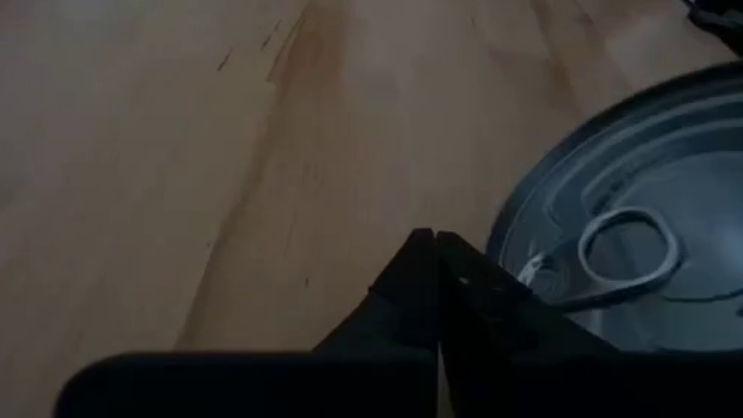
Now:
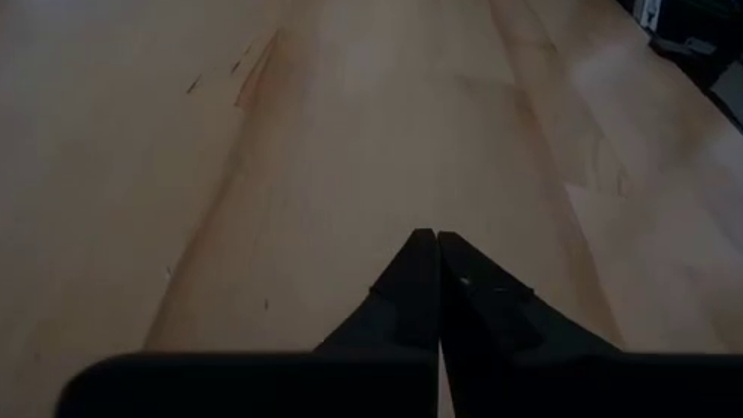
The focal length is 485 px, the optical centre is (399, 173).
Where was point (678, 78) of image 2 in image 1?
[720, 52]
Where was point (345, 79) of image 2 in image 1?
[376, 57]
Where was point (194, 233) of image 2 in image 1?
[229, 216]
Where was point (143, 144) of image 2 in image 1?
[174, 125]
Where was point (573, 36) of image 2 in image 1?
[609, 9]
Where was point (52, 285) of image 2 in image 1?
[88, 271]
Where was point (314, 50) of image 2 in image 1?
[343, 27]
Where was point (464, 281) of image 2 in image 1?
on the gripper
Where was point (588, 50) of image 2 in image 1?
[625, 23]
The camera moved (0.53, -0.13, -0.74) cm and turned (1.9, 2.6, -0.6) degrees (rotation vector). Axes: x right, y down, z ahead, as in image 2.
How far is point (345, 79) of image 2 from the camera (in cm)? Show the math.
Same point in image 1: (376, 57)
Lens distortion: small
Without the rotation = (376, 57) rotated by (-1.9, -2.6, 0.6) degrees = (355, 73)
Parallax in x = 355 - 345 = 10 px
Pixels from centre = 355 - 399 = -44 px
Depth = (focal length · move right - pixels from centre · move ahead) / parallax = (485 · 0.53 - (-44) · (-0.74)) / 10 = (257.05 - 32.56) / 10 = 224.49 / 10 = 22.4 cm
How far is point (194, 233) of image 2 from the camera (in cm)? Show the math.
Same point in image 1: (229, 216)
Lens distortion: small
Without the rotation = (229, 216) rotated by (-1.9, -2.6, 0.6) degrees = (203, 231)
Parallax in x = 203 - 194 = 9 px, too small to triangulate
Depth by eye ≈ 13.2 cm
